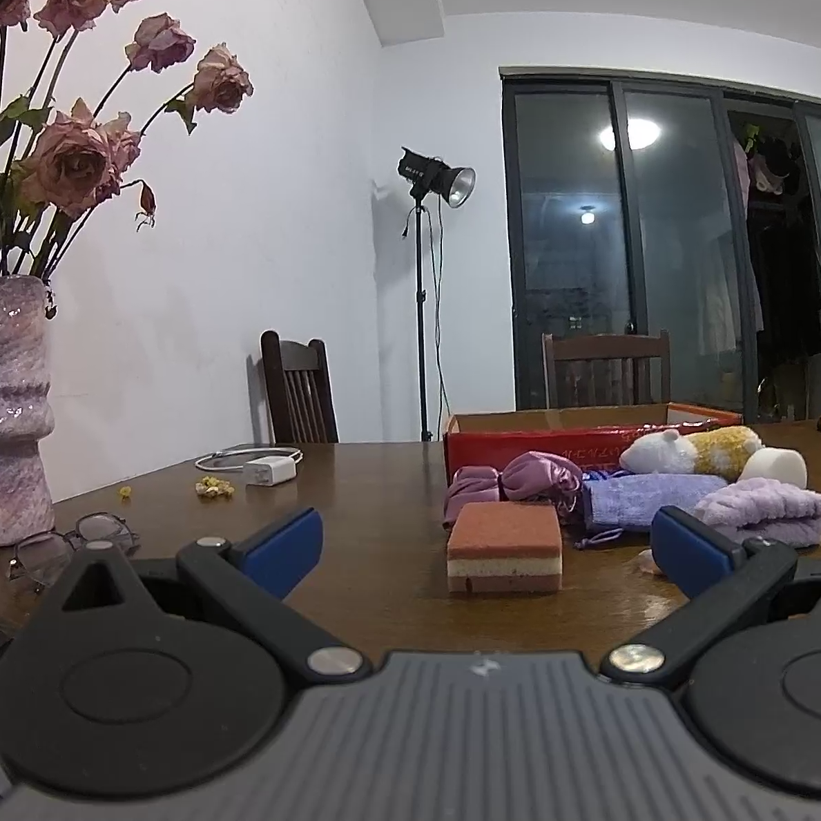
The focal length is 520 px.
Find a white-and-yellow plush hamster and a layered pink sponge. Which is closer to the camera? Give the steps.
White-and-yellow plush hamster: pixel (688, 450), depth ≈ 44.7 cm
Layered pink sponge: pixel (506, 547), depth ≈ 29.6 cm
Depths: 29.6 < 44.7
Answer: layered pink sponge
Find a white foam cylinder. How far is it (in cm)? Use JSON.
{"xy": [777, 467], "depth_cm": 36.5}
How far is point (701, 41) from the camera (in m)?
2.156
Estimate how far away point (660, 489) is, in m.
0.384
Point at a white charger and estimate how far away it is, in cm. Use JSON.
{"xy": [270, 473], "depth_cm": 58.9}
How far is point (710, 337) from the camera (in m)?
2.369
